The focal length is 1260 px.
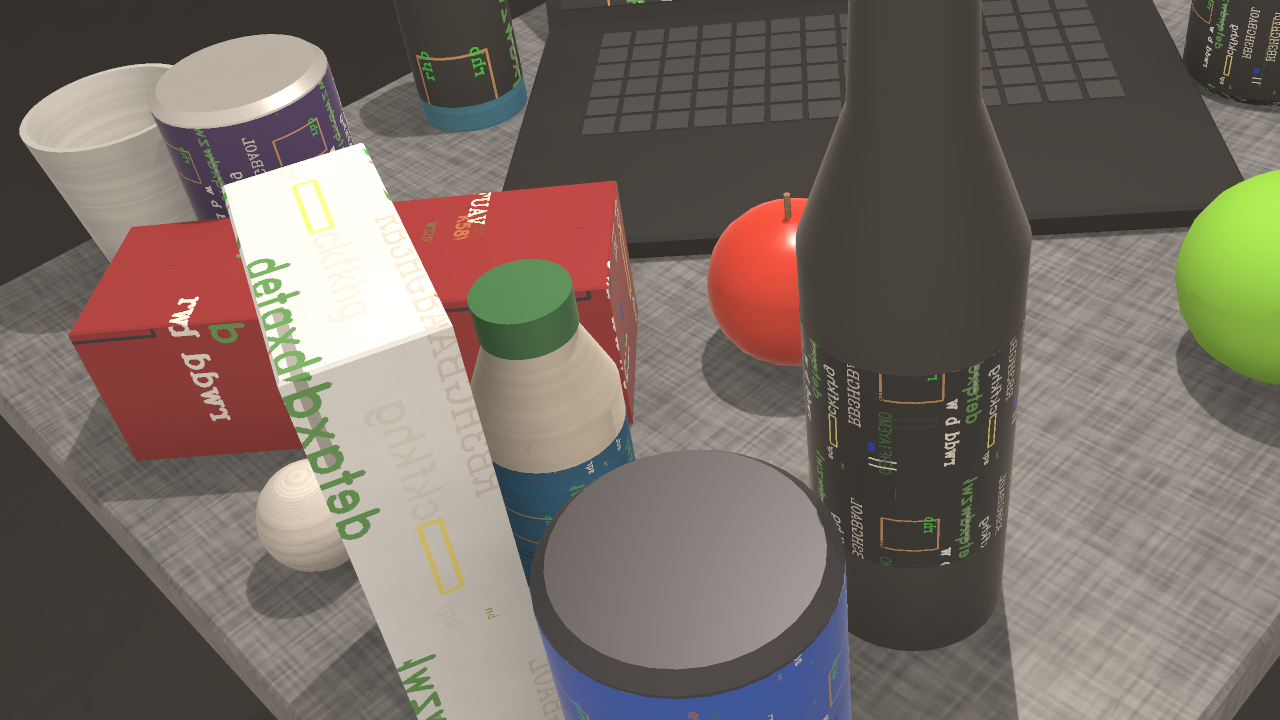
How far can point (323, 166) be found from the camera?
0.32 metres

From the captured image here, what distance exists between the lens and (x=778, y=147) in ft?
1.99

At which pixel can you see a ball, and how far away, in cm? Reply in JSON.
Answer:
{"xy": [298, 521], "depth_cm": 42.6}

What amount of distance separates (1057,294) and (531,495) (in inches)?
10.01

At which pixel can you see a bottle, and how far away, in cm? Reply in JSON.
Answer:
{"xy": [542, 395], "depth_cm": 35.9}

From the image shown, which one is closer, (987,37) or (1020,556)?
(1020,556)

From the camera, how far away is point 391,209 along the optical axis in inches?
11.98

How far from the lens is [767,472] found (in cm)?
30.9

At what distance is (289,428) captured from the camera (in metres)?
0.49

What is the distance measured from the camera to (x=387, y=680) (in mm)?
412

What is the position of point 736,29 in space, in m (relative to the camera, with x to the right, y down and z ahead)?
(0.054, -0.185, 0.706)

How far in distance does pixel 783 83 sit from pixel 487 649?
1.328ft

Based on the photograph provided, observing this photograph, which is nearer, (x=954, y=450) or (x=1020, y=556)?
(x=954, y=450)

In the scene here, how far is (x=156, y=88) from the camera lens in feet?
1.70

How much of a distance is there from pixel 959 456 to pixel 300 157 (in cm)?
30.5

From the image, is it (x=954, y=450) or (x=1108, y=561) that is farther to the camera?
(x=1108, y=561)

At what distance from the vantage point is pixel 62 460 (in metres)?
0.52

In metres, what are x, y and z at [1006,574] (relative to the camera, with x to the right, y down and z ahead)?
(0.120, 0.070, 0.412)

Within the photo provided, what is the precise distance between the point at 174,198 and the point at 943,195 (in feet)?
1.30
